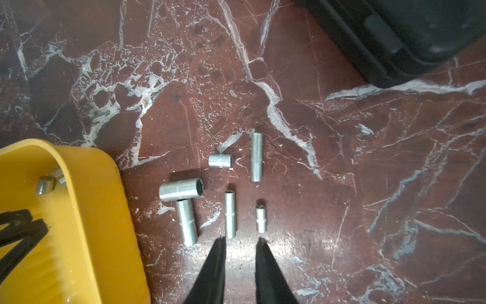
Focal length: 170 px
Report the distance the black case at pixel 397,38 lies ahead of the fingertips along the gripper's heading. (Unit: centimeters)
6.4 centimetres
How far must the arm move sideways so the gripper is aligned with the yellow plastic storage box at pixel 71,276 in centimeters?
Left 23.7 centimetres
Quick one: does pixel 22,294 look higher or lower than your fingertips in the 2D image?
Lower
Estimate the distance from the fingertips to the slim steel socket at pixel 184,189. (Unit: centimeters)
10.9 centimetres
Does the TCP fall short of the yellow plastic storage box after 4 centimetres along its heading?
Yes
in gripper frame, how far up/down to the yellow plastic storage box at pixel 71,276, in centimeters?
Down 16.9 centimetres
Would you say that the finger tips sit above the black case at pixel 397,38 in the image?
No
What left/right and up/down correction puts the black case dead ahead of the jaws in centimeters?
Right 9.9 centimetres, up 9.8 centimetres
